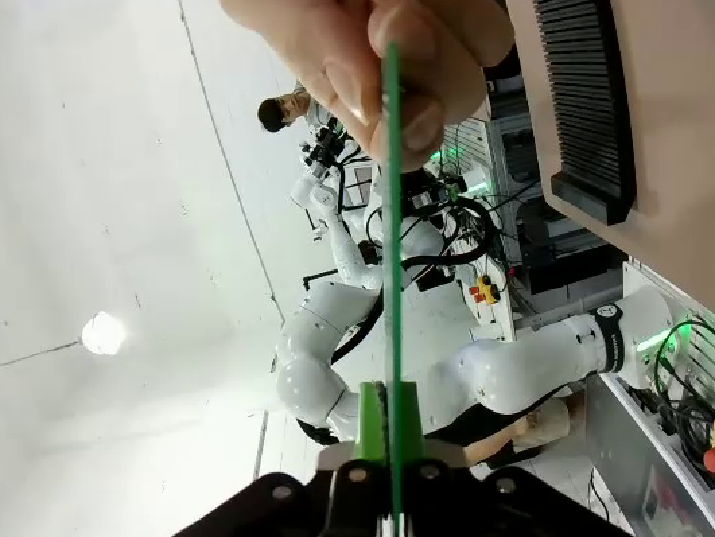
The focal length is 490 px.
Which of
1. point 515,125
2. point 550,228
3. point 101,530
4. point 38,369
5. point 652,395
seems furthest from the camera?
point 38,369

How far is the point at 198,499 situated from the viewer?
10.982ft

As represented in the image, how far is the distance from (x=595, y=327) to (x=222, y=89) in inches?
174.67

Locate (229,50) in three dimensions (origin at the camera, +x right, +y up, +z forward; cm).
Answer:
(-124.6, 210.7, 425.1)

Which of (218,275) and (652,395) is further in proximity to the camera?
(218,275)

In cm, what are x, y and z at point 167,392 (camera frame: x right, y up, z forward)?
(-204.1, -131.5, 480.1)

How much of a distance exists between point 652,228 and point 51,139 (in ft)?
17.786

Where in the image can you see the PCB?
(388, 213)

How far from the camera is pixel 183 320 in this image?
17.641 ft

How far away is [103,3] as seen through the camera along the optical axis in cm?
386.2

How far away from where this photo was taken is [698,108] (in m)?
0.382

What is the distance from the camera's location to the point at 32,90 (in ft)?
13.411

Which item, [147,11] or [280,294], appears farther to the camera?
[280,294]

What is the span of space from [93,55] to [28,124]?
106.1 centimetres

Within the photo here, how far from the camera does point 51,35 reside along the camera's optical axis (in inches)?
153.27

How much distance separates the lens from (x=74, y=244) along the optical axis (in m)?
4.817

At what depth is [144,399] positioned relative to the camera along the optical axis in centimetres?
475.8

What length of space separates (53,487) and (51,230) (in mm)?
2777
